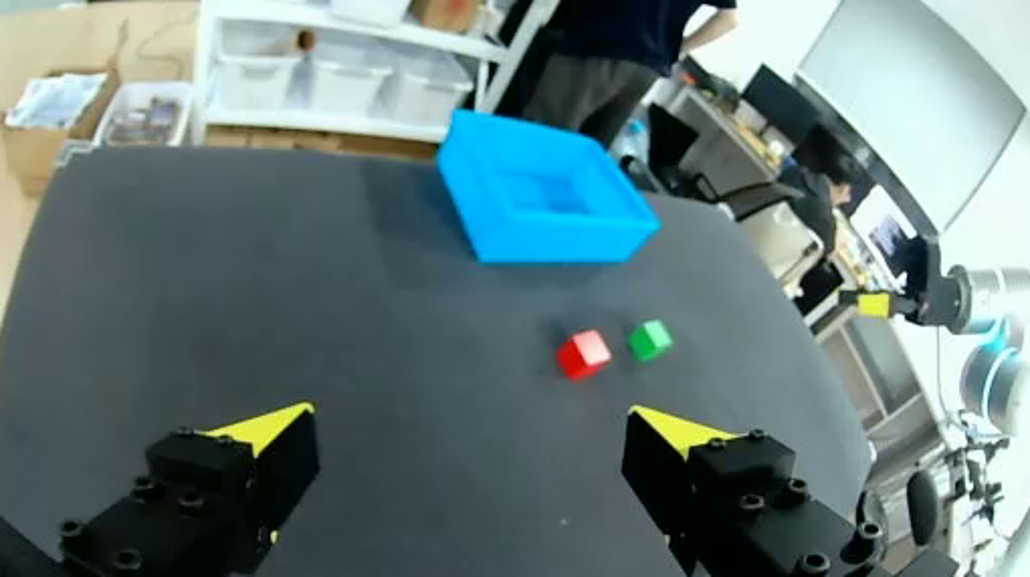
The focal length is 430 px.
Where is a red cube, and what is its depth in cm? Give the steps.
Location: (584, 352)
Edges: (559, 366), (604, 344)
Apparent span = sqrt((604 - 559)**2 + (366 - 344)**2) = 50 px
Actual span ~ 4.4 cm
Distance = focal length * actual span / apparent span = 430 * 4.4 / 50 = 37.8 cm
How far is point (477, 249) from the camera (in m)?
0.412
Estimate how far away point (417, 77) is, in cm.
145.9
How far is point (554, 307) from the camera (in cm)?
41.1
